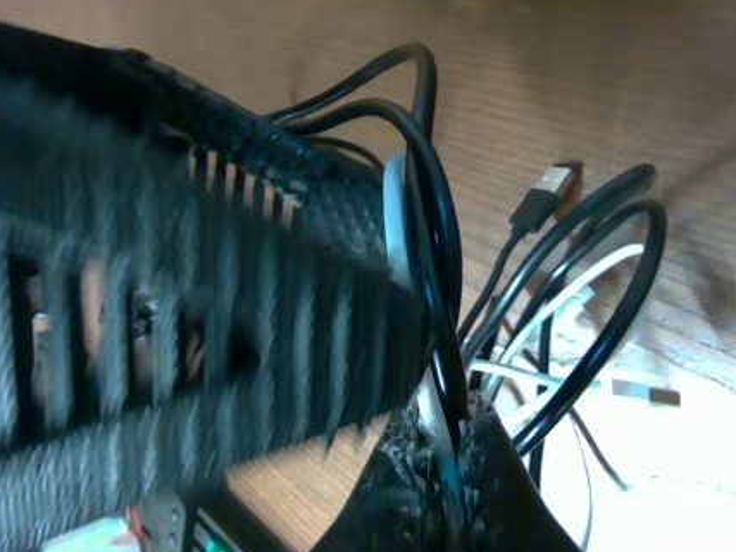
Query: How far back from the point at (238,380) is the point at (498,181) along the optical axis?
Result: Approx. 7.2 inches
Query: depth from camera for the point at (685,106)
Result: Approx. 7.2 inches
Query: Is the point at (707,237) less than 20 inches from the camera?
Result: Yes
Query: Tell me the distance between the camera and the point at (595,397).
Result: Approx. 8.4 inches
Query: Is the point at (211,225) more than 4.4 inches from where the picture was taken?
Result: No
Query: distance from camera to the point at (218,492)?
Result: Approx. 16.2 inches
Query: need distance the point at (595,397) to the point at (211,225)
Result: Approx. 7.9 inches
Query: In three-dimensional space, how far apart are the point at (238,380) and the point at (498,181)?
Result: Approx. 7.9 inches
